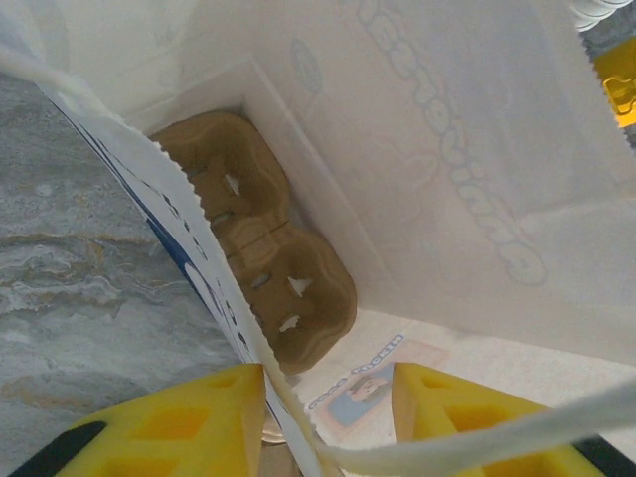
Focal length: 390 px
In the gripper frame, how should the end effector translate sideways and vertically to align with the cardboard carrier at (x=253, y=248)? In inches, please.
The gripper should go 2.3 in left and 2.6 in down.
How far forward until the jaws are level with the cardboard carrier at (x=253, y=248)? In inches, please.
Something like 8.0 in.
